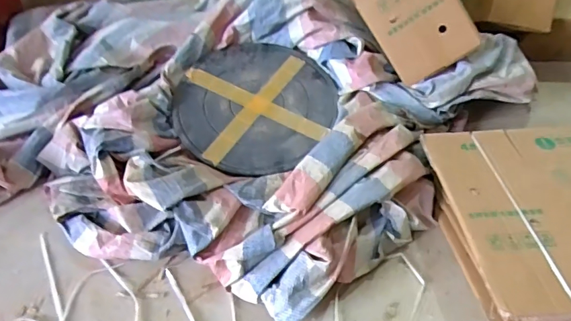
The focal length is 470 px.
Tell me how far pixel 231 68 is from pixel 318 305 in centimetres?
58.1

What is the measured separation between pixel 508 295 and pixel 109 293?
2.296 ft

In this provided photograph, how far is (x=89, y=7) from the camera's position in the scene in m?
1.206

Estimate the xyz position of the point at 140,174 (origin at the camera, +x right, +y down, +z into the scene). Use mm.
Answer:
(-281, 27, 903)

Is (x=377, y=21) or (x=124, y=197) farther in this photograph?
(x=377, y=21)

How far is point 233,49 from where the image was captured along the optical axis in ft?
3.753

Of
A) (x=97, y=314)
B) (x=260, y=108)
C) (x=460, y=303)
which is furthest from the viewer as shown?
(x=260, y=108)

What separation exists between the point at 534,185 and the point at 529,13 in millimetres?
536

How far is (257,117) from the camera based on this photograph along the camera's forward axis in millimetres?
1070

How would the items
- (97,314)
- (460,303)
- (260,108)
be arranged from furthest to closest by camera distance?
(260,108)
(460,303)
(97,314)

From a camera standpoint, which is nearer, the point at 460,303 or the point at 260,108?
the point at 460,303

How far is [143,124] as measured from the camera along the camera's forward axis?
1.011 m

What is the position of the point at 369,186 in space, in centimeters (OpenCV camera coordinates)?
(16.2, 5.0, 90.1)

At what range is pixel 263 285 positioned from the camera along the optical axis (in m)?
0.852

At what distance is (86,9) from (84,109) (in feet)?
1.108

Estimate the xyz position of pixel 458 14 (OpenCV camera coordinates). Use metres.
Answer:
(0.374, -0.316, 1.010)

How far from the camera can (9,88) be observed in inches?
41.91

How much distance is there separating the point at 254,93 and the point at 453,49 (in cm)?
45.9

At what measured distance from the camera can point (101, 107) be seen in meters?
1.019

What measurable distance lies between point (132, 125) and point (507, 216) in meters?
0.772

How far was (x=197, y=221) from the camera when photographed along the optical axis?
88.8 centimetres

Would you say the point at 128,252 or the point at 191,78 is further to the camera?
the point at 191,78

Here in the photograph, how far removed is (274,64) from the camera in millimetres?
1127
